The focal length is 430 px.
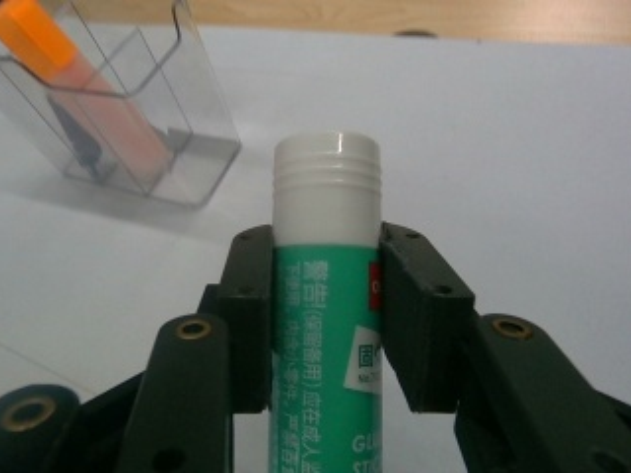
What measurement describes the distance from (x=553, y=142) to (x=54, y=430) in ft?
0.857

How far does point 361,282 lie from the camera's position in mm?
90

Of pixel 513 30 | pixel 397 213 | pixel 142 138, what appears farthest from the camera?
pixel 513 30

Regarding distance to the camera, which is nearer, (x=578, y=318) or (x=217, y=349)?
(x=217, y=349)

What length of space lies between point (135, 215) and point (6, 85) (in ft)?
0.317

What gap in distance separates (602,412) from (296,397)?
5.1 centimetres

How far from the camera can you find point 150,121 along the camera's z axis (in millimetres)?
199

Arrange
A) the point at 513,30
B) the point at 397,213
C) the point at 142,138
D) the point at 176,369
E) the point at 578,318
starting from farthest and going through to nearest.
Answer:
the point at 513,30
the point at 397,213
the point at 142,138
the point at 578,318
the point at 176,369

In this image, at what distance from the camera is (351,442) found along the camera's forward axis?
0.278ft

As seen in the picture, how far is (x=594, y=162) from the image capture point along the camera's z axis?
0.757 ft

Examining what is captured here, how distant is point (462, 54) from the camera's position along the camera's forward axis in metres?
0.295

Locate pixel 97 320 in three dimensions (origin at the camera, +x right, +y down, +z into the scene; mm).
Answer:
(-118, 45, 223)

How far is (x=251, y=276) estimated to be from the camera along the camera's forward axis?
3.14 inches

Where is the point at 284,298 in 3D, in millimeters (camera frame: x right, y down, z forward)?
(-7, 13, 90)

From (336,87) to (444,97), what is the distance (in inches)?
2.85

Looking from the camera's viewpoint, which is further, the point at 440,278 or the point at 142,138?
the point at 142,138

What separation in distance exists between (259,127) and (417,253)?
8.73 inches

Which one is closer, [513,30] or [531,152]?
[531,152]

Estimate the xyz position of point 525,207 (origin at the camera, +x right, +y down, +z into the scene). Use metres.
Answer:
(0.105, -0.014, 0.222)

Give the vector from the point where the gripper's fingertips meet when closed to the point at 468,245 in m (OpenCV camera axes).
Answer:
(0.073, -0.002, 0.102)

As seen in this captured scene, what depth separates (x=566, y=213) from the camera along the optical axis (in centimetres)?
21.7

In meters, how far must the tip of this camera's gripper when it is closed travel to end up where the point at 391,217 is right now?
0.126

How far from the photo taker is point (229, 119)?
0.259 metres

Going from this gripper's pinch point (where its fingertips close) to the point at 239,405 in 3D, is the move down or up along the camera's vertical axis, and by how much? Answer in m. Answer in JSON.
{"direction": "down", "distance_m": 0.024}

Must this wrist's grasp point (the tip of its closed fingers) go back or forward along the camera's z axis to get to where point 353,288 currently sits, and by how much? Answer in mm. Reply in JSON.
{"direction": "back", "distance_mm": 24}

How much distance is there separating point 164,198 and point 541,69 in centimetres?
24.7

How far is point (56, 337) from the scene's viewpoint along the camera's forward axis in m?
0.221
